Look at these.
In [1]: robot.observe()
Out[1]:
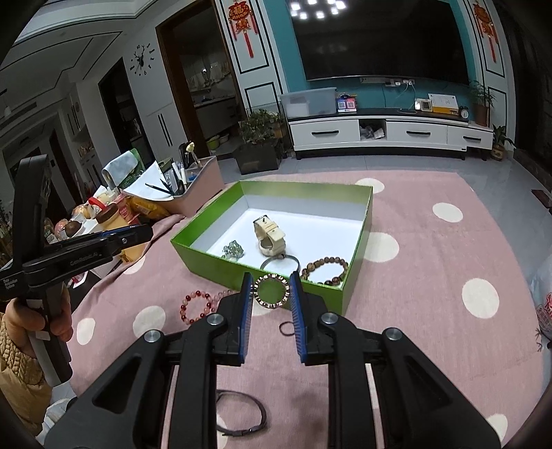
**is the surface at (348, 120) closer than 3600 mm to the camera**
Yes.

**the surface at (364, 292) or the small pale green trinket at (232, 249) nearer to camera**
The surface at (364, 292).

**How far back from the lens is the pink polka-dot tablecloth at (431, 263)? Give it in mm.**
249 mm.

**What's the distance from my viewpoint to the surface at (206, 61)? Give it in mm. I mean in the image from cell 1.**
3110 mm.

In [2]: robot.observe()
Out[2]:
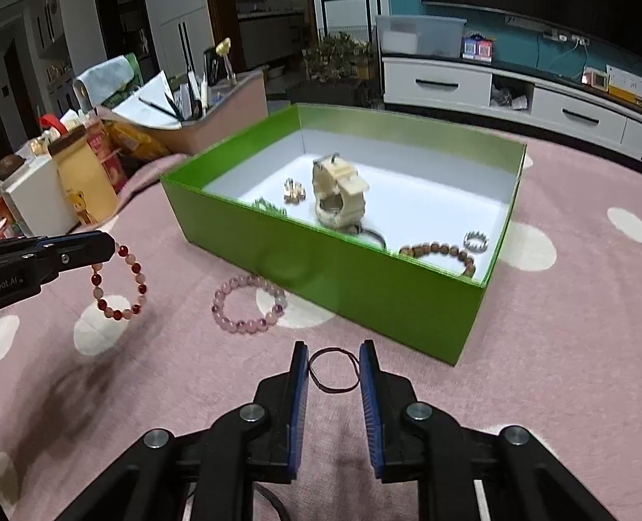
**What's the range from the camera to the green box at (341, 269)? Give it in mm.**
185 mm.

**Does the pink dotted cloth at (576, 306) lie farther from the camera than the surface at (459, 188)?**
No.

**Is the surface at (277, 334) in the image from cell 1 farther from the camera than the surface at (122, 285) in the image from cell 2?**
No.

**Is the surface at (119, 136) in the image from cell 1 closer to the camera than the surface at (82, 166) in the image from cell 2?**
No.

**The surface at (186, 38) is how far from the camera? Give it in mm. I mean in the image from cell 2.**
2145 mm.

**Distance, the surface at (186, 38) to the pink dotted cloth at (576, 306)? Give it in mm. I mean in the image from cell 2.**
3114 mm.

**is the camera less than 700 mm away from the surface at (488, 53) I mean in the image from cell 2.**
No.

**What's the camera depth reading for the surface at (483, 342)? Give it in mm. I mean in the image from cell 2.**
190 mm.

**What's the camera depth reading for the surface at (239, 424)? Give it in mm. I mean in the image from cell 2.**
70 mm.

